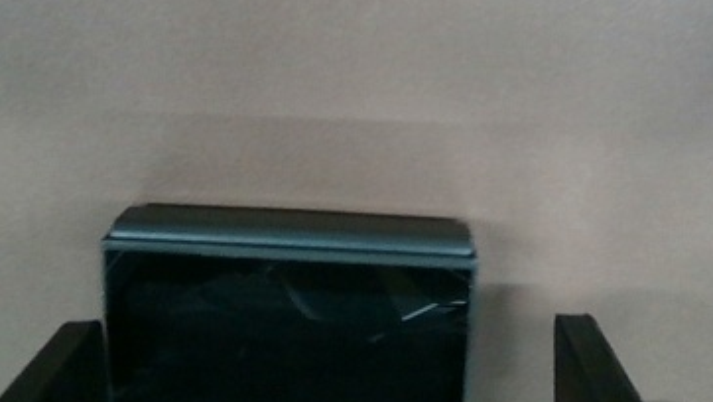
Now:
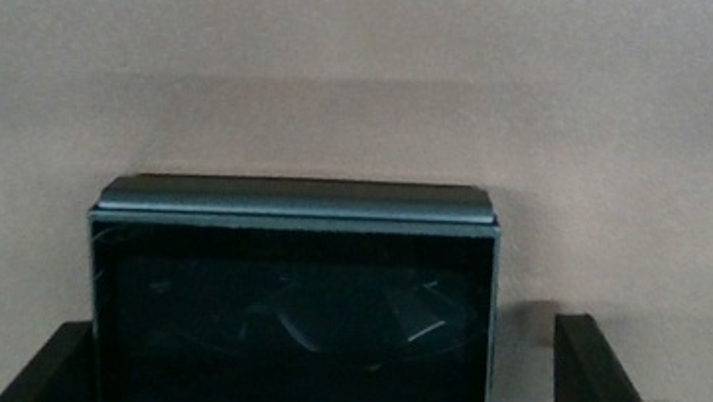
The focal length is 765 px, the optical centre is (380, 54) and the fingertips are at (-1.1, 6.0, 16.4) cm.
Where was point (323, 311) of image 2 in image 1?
[318, 322]
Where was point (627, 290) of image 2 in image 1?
[617, 287]
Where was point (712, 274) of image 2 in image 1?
[699, 272]
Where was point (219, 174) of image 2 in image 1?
[222, 205]
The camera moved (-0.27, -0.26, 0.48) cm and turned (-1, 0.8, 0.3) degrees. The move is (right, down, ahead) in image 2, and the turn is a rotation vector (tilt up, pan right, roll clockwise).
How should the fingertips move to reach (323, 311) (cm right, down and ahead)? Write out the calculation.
Match in image 1: (318, 322)
Lens distortion: small
Without the rotation = (318, 322) rotated by (1, -0.8, -0.3) degrees = (309, 308)
Disparity in x = 309 − 323 = -14 px
Pixels from centre = 309 − 380 = -71 px
Depth = (focal length × move right − pixels from centre × move ahead) / disparity = (765 × (-0.27) − (-71) × 0.48) / (-14) = (-206.55 − (-34.08)) / (-14) = -172.47 / (-14) = 12.3 cm
Right of the camera = (x − centre x) × depth / focal length = (323 − 380) × 12.3 / 765 = -0.9 cm
Down from the camera = (y − centre y) × depth / focal length = (311 − 54) × 12.3 / 765 = 4.1 cm
Offset = (right, down, depth) − fingertips = (-0.9, 4.1, 12.3) − (-1.1, 6.0, 16.4) = (0.2, -1.9, -4.1) cm
Is that point where the fingertips would close? no
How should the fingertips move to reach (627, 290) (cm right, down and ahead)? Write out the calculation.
Match in image 1: (617, 287)
Lens distortion: small
Without the rotation = (617, 287) rotated by (1, -0.8, -0.3) degrees = (605, 270)
Disparity in x = 605 − 627 = -22 px
Pixels from centre = 605 − 380 = 225 px
Depth = (focal length × move right − pixels from centre × move ahead) / disparity = (765 × (-0.27) − 225 × 0.48) / (-22) = (-206.55 − 108) / (-22) = -314.55 / (-22) = 14.3 cm
Right of the camera = (x − centre x) × depth / focal length = (627 − 380) × 14.3 / 765 = 4.6 cm
Down from the camera = (y − centre y) × depth / focal length = (290 − 54) × 14.3 / 765 = 4.4 cm
Offset = (right, down, depth) − fingertips = (4.6, 4.4, 14.3) − (-1.1, 6.0, 16.4) = (5.7, -1.6, -2.1) cm
Is that point where the fingertips would close? no
